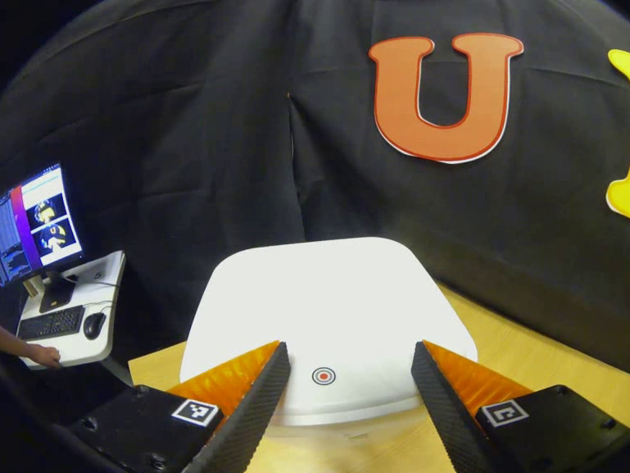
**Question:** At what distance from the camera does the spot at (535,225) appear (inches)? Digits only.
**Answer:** 11.2

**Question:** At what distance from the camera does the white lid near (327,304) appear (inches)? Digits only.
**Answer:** 7.3

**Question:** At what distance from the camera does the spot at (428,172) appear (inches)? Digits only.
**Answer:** 16.4

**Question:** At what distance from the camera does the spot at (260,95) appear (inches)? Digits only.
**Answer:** 25.3

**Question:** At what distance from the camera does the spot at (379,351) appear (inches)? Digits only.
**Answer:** 5.6

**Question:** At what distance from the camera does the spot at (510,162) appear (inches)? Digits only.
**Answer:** 11.4

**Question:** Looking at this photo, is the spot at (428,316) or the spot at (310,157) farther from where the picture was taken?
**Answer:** spot at (310,157)

